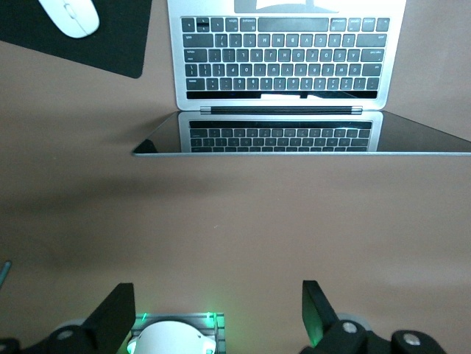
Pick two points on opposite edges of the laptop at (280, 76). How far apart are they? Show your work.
Real span ≈ 30.2 cm
Endpoints: (174, 76), (391, 76)
Span in the image = 391 - 174 = 217 px
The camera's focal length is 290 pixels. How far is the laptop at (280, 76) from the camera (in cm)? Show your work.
Distance = focal length × real span / span in the image = 290 × 30.2 / 217 = 40.4 cm
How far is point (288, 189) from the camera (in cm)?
47.3
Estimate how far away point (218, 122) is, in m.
0.362
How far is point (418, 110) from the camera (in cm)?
42.2
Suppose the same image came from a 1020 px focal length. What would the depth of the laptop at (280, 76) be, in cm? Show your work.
Distance = focal length × real span / span in the image = 1020 × 30.2 / 217 = 142.0 cm
